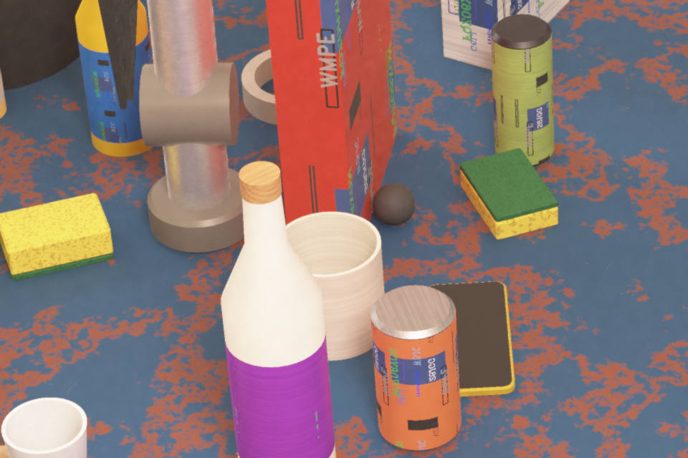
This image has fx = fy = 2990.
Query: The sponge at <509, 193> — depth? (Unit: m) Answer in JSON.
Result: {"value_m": 2.59}
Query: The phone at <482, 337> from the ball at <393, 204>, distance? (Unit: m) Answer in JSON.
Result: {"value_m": 0.18}
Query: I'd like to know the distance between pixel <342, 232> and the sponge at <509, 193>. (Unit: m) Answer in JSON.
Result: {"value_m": 0.18}
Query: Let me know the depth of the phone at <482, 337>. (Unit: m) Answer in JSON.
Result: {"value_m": 2.47}
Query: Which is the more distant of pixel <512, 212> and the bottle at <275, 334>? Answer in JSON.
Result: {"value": "pixel <512, 212>"}
